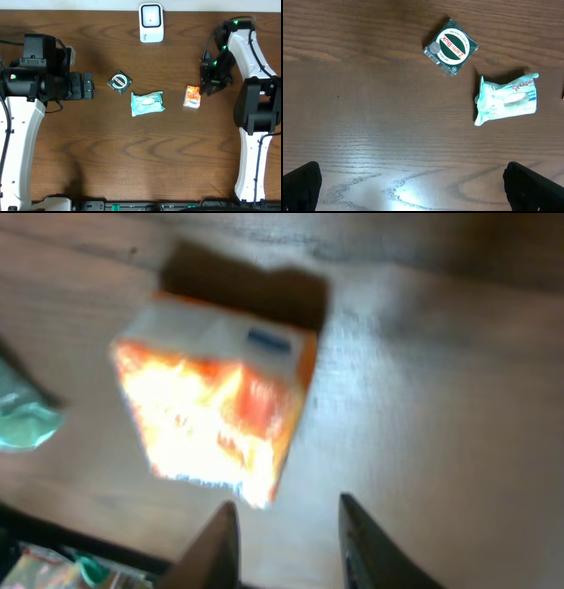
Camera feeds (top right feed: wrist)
the dark green Zam-Buk packet seen at (450, 46) camera range ... 30.0 cm
the spot at pixel (431, 79) distance to camera ... 32.1 cm
direct distance the spot at pixel (333, 58)–the spot at pixel (431, 79) ... 16.0 cm
Euclidean distance the dark green Zam-Buk packet seen at (450, 46) to the spot at pixel (508, 58) ... 12.0 cm
the spot at pixel (508, 58) vs the spot at pixel (342, 198) closest ... The spot at pixel (342, 198)
